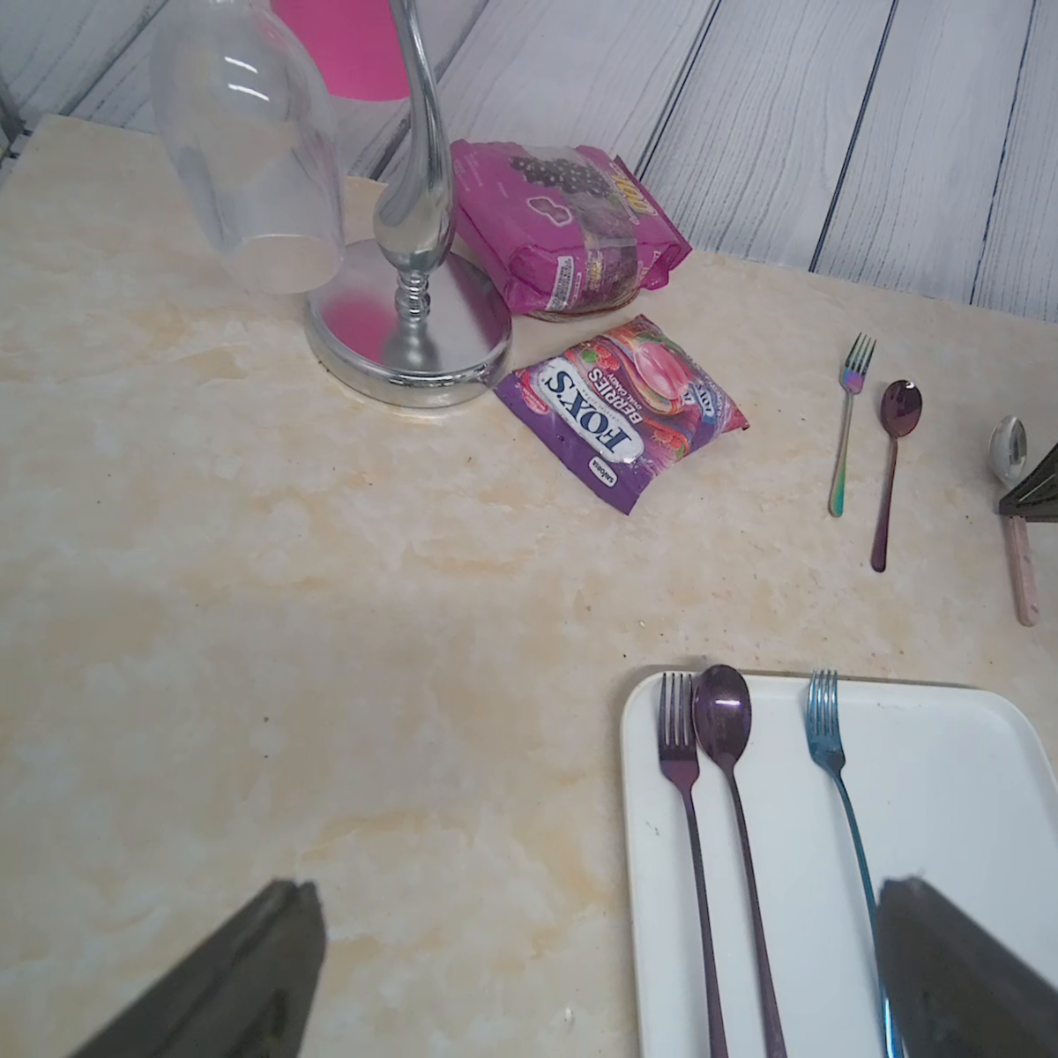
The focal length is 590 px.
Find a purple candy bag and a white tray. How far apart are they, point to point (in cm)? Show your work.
Purple candy bag: pixel (568, 229), depth ≈ 42.0 cm
White tray: pixel (949, 777), depth ≈ 37.9 cm
Offset across the image ≈ 42.6 cm
Depth offset = 42.0 - 37.9 = 4.1 cm
Total distance = sqrt(offset across the image^2 + depth offset^2) = sqrt(42.6^2 + 4.1^2) = 42.8 cm
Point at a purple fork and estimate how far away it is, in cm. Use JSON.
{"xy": [679, 762], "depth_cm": 32.7}
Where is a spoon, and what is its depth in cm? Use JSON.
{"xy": [720, 689], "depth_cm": 33.8}
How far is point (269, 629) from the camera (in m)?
0.310
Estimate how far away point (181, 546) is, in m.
0.318
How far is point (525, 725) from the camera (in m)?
0.323
